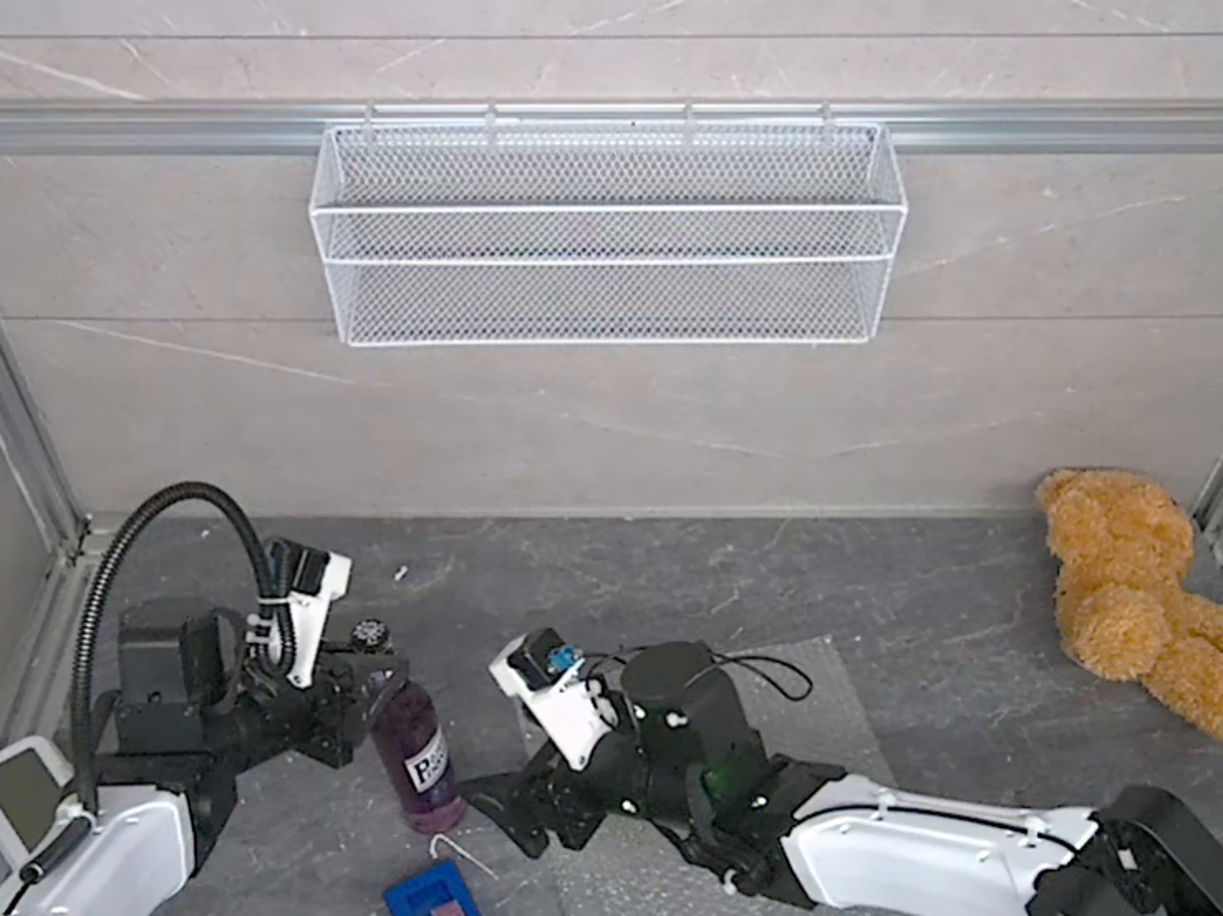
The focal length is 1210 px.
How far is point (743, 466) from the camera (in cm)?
121.6
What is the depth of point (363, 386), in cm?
114.5
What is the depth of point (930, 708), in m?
1.09
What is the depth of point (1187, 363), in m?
1.14
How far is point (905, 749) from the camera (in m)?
1.06
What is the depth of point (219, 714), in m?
0.74
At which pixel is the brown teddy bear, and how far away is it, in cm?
(1132, 620), 94.9 cm
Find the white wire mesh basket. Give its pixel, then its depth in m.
(774, 267), 1.006 m
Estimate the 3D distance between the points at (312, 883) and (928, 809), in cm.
53.9
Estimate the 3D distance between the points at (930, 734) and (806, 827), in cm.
43.9
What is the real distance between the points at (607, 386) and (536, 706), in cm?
45.3
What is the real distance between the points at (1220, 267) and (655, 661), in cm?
68.4
